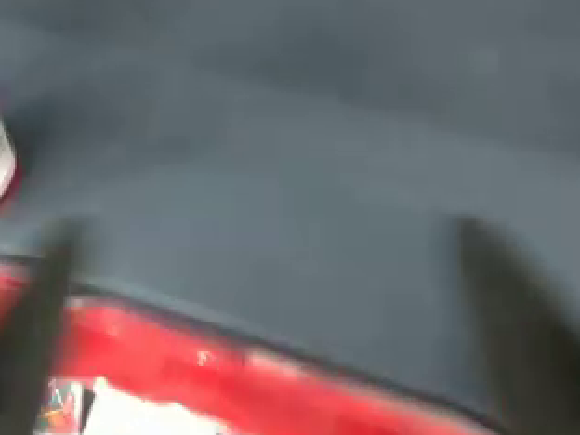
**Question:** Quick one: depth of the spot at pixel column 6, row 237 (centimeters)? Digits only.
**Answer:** 24.3

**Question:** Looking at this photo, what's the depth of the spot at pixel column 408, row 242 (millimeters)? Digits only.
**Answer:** 263

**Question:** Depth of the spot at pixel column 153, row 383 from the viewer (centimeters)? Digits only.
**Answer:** 22.5

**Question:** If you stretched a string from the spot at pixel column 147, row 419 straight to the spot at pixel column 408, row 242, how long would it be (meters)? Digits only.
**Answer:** 0.430

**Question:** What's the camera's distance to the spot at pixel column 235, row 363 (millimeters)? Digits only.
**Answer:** 221

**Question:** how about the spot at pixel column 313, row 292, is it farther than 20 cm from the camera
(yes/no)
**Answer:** Yes

